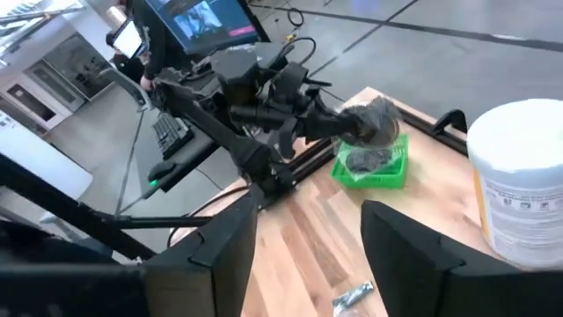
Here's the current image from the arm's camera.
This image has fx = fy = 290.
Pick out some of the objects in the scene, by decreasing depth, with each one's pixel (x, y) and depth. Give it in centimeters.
1. computer monitor: [201, 26]; 102.7 cm
2. black computer mouse: [161, 170]; 100.5 cm
3. green plastic basket: [394, 175]; 54.9 cm
4. small silver packet: [344, 302]; 47.9 cm
5. white plastic tub: [515, 149]; 29.3 cm

